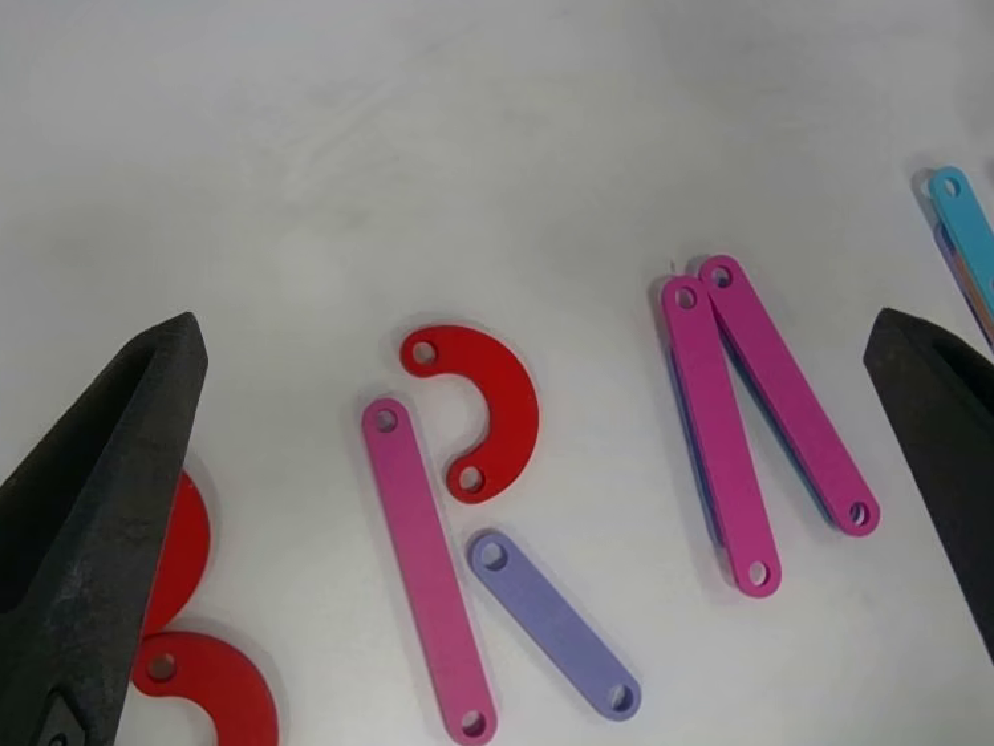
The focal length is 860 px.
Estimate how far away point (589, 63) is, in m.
0.368
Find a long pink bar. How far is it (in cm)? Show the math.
Position in the image: (693, 335)
Endpoints: (676, 278), (760, 596)
Apparent size = sqrt((760 - 676)**2 + (596 - 278)**2) = 329 px
True size ~ 12.9 cm
Depth = focal length * true size / apparent size = 860 * 12.9 / 329 = 33.7 cm
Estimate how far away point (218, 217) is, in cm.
32.0
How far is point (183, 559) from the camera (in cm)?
29.1
